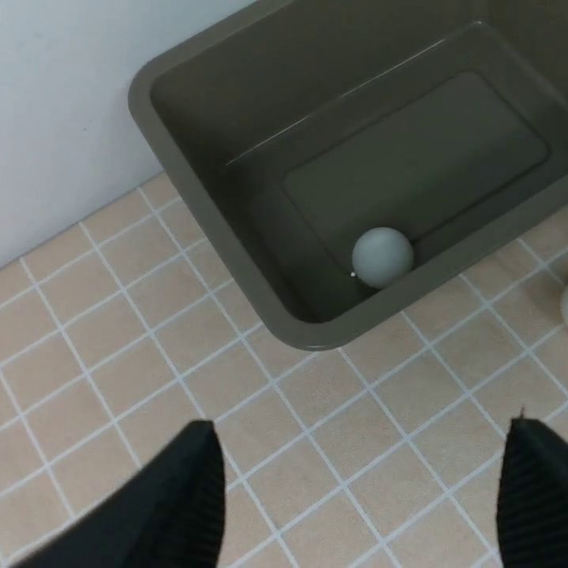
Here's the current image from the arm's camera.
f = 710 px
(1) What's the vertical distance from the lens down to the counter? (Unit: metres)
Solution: The camera is at 0.44 meters.
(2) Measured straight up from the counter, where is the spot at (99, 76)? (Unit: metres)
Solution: It's 0.10 meters up.
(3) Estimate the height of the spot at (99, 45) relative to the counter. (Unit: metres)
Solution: It's 0.12 meters up.
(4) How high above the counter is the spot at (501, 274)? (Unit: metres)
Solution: It's 0.00 meters up.
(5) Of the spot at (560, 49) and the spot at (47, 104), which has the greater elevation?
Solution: It's the spot at (47, 104).
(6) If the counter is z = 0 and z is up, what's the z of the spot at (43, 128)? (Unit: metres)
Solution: It's 0.09 meters up.
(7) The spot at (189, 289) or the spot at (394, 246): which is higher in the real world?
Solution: The spot at (394, 246) is higher.
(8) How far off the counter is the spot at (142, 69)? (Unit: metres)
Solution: Its height is 0.09 meters.
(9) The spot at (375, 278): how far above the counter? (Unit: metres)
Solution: Its height is 0.02 meters.
